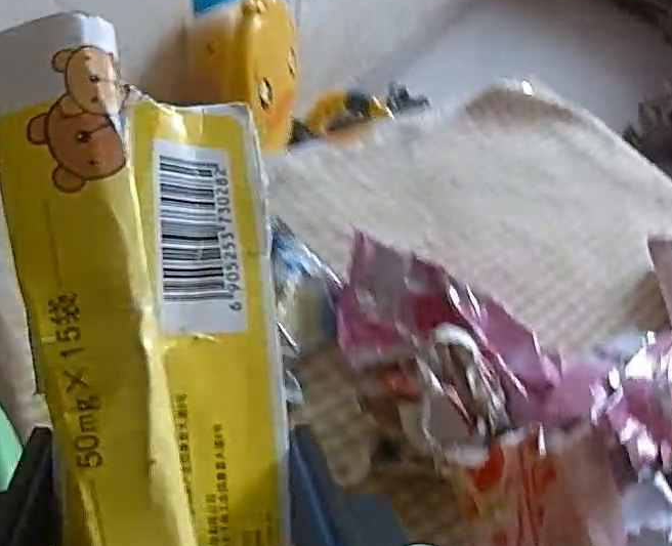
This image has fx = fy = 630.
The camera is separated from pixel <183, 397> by 10.4 cm.
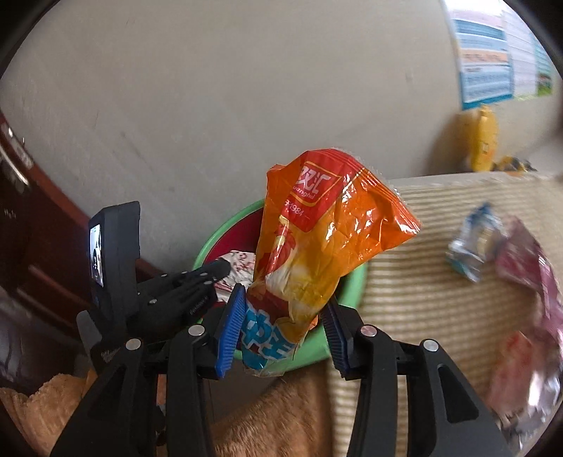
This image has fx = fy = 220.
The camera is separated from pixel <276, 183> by 11.8 cm.
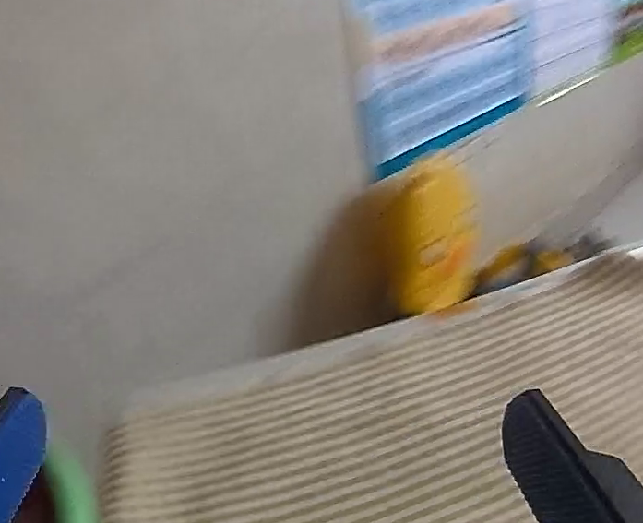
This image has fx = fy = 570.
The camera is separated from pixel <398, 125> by 77.2 cm.
